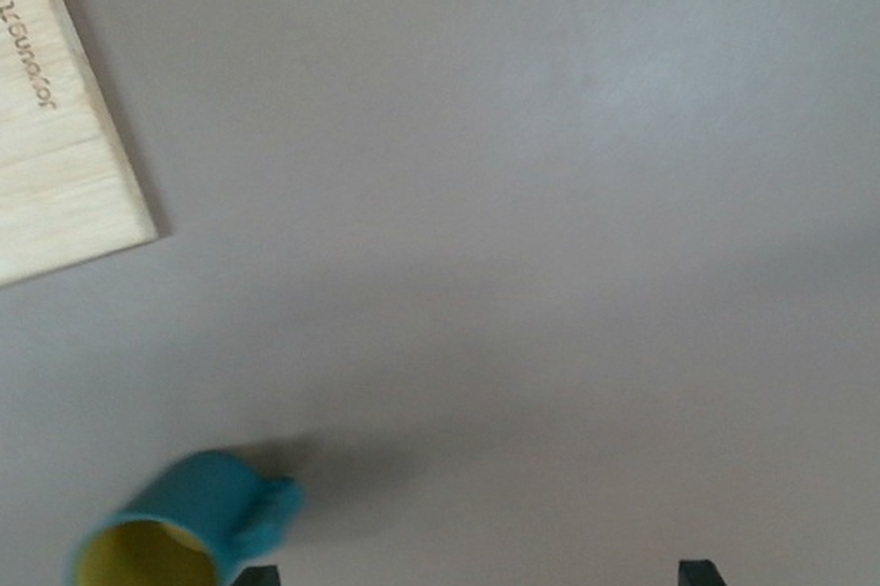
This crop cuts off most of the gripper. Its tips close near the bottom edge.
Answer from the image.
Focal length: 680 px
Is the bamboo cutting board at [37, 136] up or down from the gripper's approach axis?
up
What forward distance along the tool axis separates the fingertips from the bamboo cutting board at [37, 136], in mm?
242
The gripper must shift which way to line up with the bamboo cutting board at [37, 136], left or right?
left
